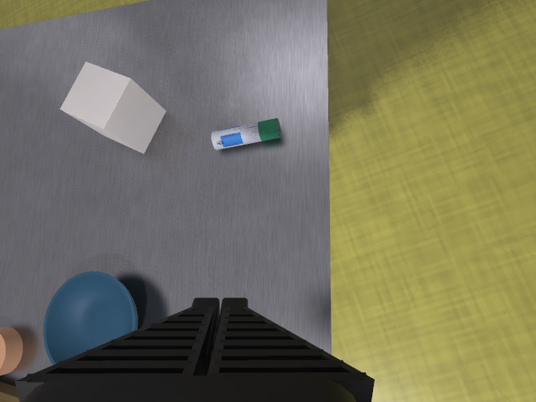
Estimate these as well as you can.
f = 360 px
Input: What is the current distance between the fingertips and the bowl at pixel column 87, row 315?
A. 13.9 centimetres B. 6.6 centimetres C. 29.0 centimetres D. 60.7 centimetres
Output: C
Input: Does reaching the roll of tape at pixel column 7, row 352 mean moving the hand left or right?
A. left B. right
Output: A
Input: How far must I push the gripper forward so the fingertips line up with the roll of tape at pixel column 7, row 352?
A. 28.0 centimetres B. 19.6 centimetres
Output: B
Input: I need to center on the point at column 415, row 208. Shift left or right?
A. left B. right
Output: B
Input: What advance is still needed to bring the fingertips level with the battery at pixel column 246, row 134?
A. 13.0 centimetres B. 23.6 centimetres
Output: B
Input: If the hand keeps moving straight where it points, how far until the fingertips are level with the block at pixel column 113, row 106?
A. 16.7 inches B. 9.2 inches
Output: B
